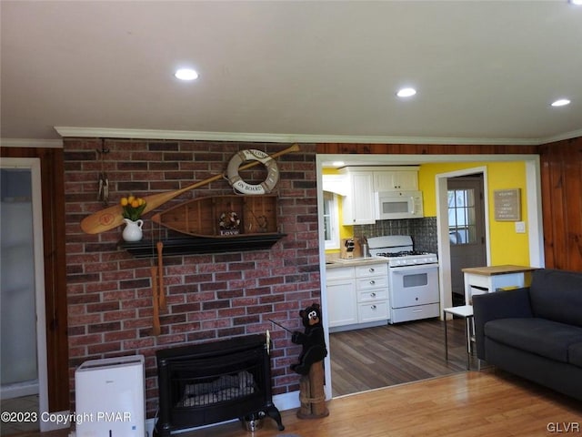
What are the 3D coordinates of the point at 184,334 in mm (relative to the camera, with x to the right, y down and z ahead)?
(-803, 872, 2986)

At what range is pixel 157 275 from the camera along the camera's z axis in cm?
292

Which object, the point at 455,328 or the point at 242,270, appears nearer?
the point at 242,270

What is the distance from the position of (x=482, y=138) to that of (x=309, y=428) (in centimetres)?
309

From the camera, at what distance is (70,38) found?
1.47m

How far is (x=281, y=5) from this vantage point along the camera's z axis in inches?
51.3

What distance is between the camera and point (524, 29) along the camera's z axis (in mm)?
1554

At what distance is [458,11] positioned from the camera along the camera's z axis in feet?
4.56

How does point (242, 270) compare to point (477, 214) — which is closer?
point (242, 270)

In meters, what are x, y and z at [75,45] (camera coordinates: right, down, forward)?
(-0.83, -0.66, 1.53)

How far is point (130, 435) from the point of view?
8.41 ft

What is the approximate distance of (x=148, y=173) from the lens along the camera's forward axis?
294 centimetres

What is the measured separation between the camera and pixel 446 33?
5.09ft

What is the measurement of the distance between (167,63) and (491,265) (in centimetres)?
452

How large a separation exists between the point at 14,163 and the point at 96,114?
1.26m

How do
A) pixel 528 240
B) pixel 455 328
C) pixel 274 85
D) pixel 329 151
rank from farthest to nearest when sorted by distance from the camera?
pixel 455 328
pixel 528 240
pixel 329 151
pixel 274 85

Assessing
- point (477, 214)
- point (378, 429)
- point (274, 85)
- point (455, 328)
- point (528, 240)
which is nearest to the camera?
point (274, 85)

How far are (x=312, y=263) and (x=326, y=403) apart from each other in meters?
1.15

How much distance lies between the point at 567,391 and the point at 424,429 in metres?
1.13

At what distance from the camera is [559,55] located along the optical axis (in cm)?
184

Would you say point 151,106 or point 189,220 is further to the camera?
point 189,220

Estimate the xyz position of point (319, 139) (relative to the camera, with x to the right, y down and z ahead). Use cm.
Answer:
(24, -67, 336)

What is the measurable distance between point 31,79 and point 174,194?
1244 mm
